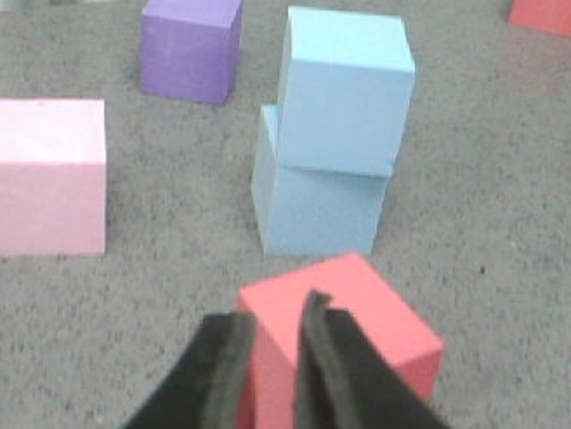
[request] Relative to the camera, is the point at 144,131 farther off than the point at 419,23?
Options: No | Yes
[reply] No
[request] Find the depth of the point at 124,231.
Options: 1280 millimeters | 461 millimeters | 768 millimeters
[reply] 461 millimeters
[request] Out of the point at 420,153 and the point at 164,278, which is closer in?
Options: the point at 420,153 | the point at 164,278
[reply] the point at 164,278
[request] From the camera's point of view, is the point at 413,275 more than 900 millimeters away?
Options: Yes | No
[reply] No
[request] Please tell me the depth of the point at 356,158 as seen from the camera.
Options: 1003 millimeters | 272 millimeters | 649 millimeters | 420 millimeters
[reply] 420 millimeters
[request] Checking: how far is the point at 356,158 from the point at 419,23?
Options: 686 millimeters | 344 millimeters
[reply] 344 millimeters
